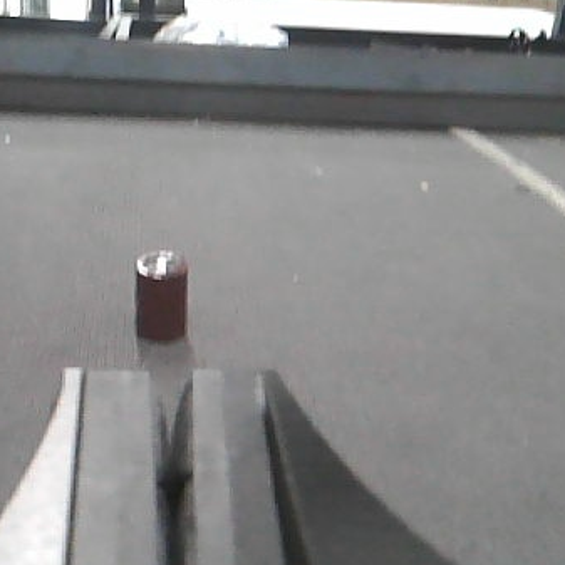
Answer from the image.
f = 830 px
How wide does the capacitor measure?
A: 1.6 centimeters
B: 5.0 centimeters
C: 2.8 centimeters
C
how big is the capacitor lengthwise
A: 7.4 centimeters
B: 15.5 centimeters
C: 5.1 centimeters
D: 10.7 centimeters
C
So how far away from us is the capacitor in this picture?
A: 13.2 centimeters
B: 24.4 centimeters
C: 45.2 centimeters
C
